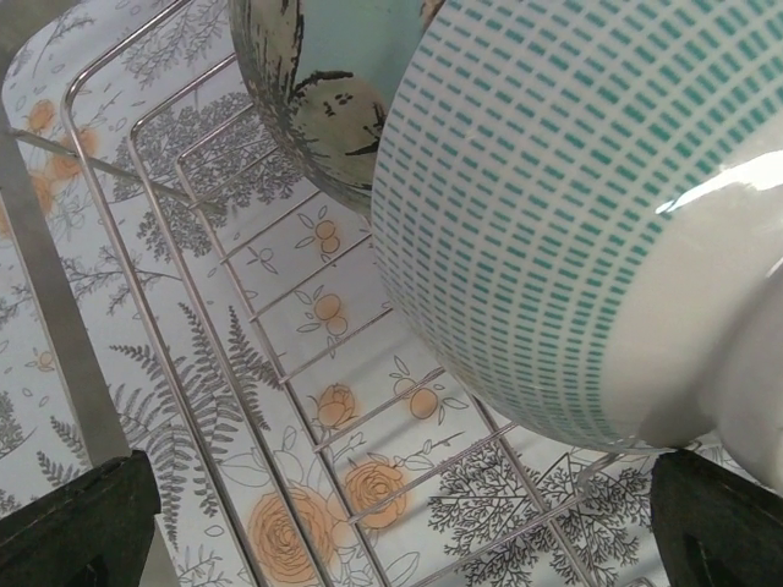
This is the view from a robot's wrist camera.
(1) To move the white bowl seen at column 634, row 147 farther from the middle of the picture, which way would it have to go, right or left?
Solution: Right
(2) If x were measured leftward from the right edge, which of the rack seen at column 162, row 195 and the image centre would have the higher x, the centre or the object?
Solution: The object
